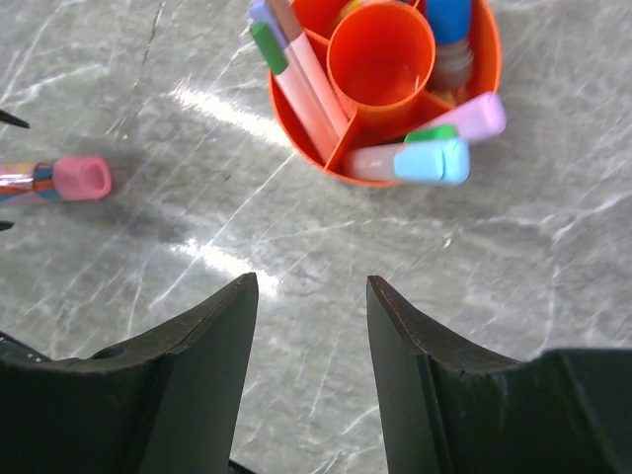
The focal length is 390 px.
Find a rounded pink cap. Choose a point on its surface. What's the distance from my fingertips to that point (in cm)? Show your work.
Where the fingertips would meet: pixel (309, 283), depth ≈ 14.9 cm
Rounded pink cap: pixel (82, 178), depth ≈ 35.8 cm
Forward = object depth − fingertip depth = 35.8 − 14.9 = 20.9 cm
Right of the fingertips ≈ -21.9 cm
Down from the fingertips ≈ -7.1 cm
Total distance = √(forward² + right² + down²) = √(20.9² + (-21.9)² + (-7.1)²) = 31.1 cm
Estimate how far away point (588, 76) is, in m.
0.312
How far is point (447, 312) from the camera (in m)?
0.339
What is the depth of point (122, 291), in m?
0.398
